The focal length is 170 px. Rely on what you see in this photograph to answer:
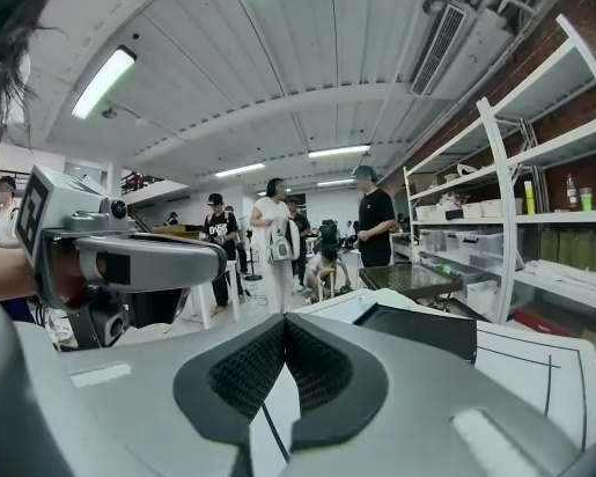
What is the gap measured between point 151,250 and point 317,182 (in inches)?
218.73

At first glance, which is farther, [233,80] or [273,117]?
[273,117]

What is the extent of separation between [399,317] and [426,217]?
261.4 centimetres

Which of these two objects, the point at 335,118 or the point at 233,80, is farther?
the point at 335,118

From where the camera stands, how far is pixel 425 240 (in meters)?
2.361

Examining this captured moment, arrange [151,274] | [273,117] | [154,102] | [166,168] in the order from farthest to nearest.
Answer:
[166,168]
[273,117]
[154,102]
[151,274]

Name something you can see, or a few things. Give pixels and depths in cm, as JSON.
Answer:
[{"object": "box", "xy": [421, 331], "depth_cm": 30.5}]

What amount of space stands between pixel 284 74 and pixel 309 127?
134.1 cm

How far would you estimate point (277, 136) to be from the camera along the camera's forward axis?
10.040 ft

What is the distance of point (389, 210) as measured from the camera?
156.7 cm

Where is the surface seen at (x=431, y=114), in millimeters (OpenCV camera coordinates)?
(2503, -2205, 2362)

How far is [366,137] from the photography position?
3.352m

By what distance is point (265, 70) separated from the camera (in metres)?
1.481

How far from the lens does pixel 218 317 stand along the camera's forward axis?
2092mm

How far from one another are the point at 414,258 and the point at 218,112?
3.137 m

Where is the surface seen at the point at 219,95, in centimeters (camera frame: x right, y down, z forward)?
(-101.8, -189.1, 174.9)

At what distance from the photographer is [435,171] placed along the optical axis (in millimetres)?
2681

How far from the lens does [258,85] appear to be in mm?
1711
